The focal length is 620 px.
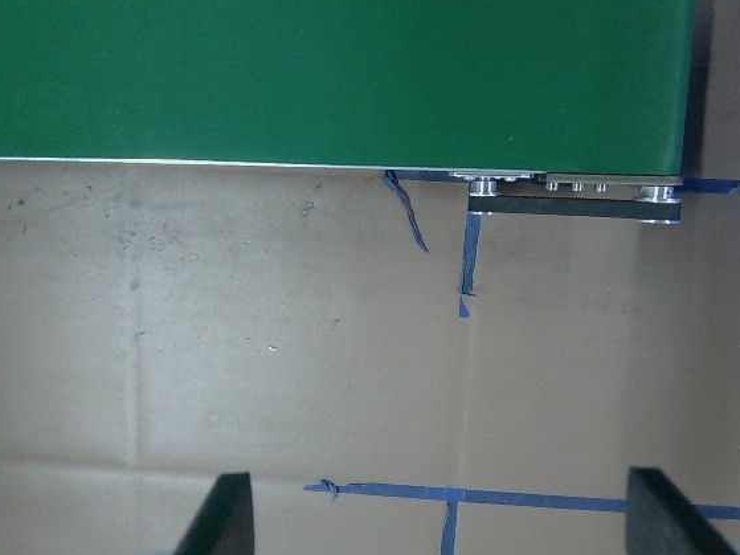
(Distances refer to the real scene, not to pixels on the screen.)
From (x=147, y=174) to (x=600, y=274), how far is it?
33.2 cm

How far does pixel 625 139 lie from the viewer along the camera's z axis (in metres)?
0.35

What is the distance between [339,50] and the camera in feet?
1.17

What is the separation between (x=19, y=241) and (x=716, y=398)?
0.52 m

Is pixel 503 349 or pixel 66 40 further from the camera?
pixel 503 349

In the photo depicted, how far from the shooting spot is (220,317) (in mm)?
461

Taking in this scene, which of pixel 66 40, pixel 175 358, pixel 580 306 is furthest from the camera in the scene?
pixel 175 358

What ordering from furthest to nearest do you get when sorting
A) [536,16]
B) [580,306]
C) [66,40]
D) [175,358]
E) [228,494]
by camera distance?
[175,358], [580,306], [66,40], [536,16], [228,494]

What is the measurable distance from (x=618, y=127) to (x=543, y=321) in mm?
151

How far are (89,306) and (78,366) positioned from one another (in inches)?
1.89

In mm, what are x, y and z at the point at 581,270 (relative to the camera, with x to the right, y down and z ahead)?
(150, -5, 432)

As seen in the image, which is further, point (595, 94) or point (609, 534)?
point (609, 534)

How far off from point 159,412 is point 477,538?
26.1 cm

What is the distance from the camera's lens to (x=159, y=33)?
1.192 ft

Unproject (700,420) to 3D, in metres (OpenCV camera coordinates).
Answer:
(0.241, 0.104, 0.443)

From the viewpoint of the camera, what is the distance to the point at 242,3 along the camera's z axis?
14.02 inches

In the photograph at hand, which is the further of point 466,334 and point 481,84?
point 466,334

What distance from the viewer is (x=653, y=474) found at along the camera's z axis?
138mm

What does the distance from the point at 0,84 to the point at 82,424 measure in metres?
0.26

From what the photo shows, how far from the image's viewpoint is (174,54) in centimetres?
36.4

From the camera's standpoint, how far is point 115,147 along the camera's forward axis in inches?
14.76

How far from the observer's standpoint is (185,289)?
460mm

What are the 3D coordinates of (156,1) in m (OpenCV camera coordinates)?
(-0.125, -0.161, 0.361)
